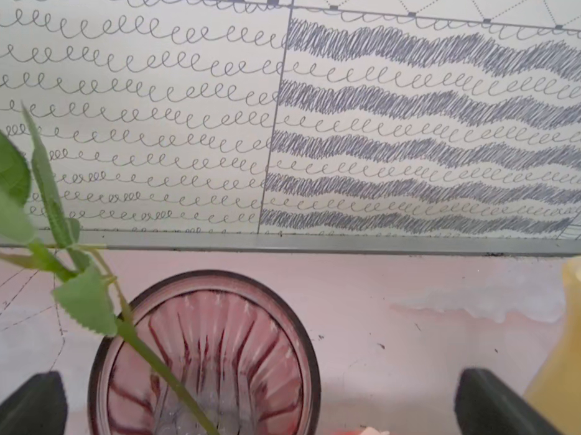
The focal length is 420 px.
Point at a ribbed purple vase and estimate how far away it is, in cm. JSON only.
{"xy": [224, 332], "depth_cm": 22.1}
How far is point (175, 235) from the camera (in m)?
0.505
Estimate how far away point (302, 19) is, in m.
0.355
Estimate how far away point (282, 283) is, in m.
0.462
